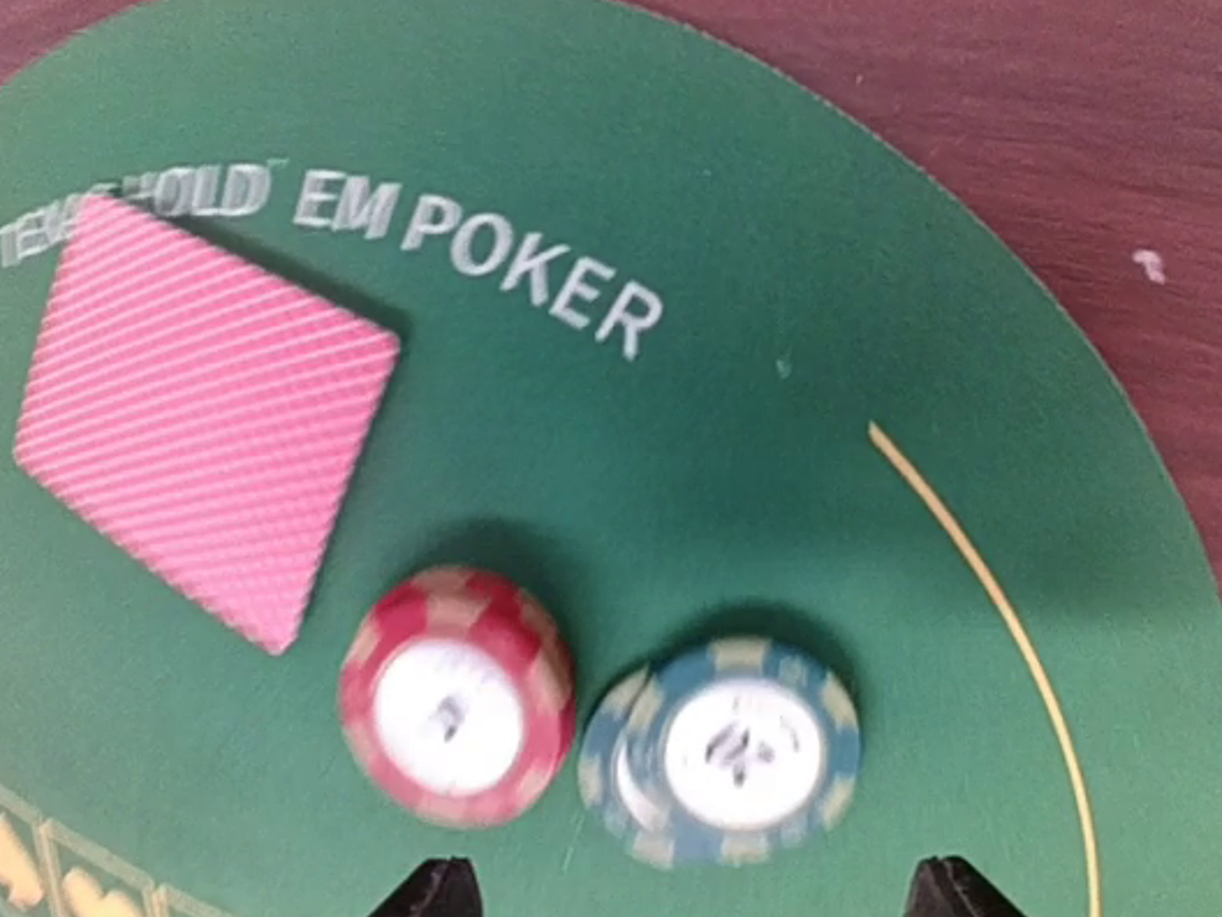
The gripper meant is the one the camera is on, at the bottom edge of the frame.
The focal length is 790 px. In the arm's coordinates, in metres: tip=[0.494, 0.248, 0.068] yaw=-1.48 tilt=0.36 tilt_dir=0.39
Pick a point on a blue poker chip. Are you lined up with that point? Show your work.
Blue poker chip: at (723, 751)
Where the gripper would land: (714, 795)
Offset right in the picture ≈ 0.002 m
Offset up in the picture ≈ 0.008 m
Picture right, in the arm's axes = (cos(yaw), sin(yaw)) = (cos(-1.48), sin(-1.48)) = (0.091, -0.996)
Picture up, in the arm's axes = (-sin(yaw), cos(yaw)) = (0.996, 0.091)
Move = offset right × picture right + offset up × picture up = 0.002 × (0.091, -0.996) + 0.008 × (0.996, 0.091) = (0.008, -0.001) m
New position = tip + move = (0.494, 0.248) + (0.008, -0.001) = (0.502, 0.247) m
Distance to move = √(0.008² + (-0.001)²) = 0.008 m
Lined up (within 0.02 m)? 0.008 < 0.02, so yes
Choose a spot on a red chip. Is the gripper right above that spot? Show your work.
Red chip: at (457, 695)
Where the gripper would land: (714, 795)
Offset right in the picture ≈ -0.040 m
Offset up in the picture ≈ 0.020 m
Picture right, in the arm's axes = (cos(yaw), sin(yaw)) = (cos(-1.48), sin(-1.48)) = (0.091, -0.996)
Picture up, in the arm's axes = (-sin(yaw), cos(yaw)) = (0.996, 0.091)
Move = offset right × picture right + offset up × picture up = -0.040 × (0.091, -0.996) + 0.020 × (0.996, 0.091) = (0.016, 0.042) m
New position = tip + move = (0.494, 0.248) + (0.016, 0.042) = (0.510, 0.290) m
Distance to move = √(0.016² + 0.042²) = 0.045 m
Lined up (within 0.02 m)? 0.045 ≥ 0.02, so no
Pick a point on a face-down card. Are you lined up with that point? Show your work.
Face-down card: at (200, 443)
Where the gripper would land: (714, 795)
Offset right in the picture ≈ -0.097 m
Offset up in the picture ≈ 0.062 m
Picture right, in the arm's axes = (cos(yaw), sin(yaw)) = (cos(-1.48), sin(-1.48)) = (0.091, -0.996)
Picture up, in the arm's axes = (-sin(yaw), cos(yaw)) = (0.996, 0.091)
Move = offset right × picture right + offset up × picture up = -0.097 × (0.091, -0.996) + 0.062 × (0.996, 0.091) = (0.053, 0.102) m
New position = tip + move = (0.494, 0.248) + (0.053, 0.102) = (0.547, 0.350) m
Distance to move = √(0.053² + 0.102²) = 0.115 m
Lined up (within 0.02 m)? 0.115 ≥ 0.02, so no
